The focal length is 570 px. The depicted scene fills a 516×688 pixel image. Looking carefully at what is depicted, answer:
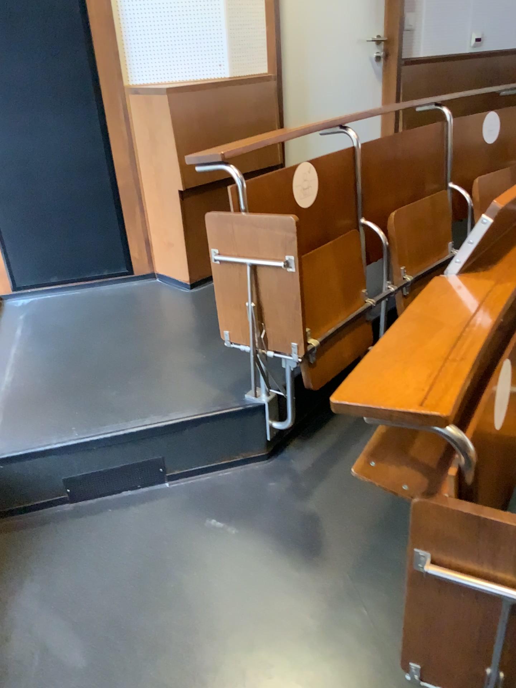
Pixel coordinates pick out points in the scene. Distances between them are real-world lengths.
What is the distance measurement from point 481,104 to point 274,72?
98 cm

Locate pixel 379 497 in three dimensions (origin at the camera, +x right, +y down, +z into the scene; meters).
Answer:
(0.37, 0.49, 1.73)

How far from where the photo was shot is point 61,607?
1.46m

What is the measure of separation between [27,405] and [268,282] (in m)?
0.94

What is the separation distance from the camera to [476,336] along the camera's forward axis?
996 millimetres

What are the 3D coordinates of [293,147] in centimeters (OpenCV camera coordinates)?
(15, -80, 240)

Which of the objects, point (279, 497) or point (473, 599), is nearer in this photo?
point (473, 599)

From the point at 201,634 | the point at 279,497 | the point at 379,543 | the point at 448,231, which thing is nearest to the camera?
the point at 201,634

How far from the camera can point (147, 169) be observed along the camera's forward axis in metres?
2.62

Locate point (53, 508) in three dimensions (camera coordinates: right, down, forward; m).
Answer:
(-0.63, 0.54, 1.78)

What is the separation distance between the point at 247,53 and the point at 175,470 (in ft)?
6.38

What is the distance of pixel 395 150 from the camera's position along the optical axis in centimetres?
229

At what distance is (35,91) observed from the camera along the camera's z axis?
2418 mm

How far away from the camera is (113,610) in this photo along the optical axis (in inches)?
56.7

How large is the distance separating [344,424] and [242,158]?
1238mm

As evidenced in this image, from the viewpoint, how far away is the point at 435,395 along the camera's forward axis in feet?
2.75

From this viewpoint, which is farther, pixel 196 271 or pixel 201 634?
pixel 196 271

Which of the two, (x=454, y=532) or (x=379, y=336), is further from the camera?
(x=379, y=336)

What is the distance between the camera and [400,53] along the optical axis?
3328 mm

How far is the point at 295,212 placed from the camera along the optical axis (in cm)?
185

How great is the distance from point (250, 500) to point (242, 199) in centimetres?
94

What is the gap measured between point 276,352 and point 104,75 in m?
1.58

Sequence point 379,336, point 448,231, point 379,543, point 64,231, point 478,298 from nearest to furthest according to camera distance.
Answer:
point 478,298 → point 379,543 → point 379,336 → point 448,231 → point 64,231
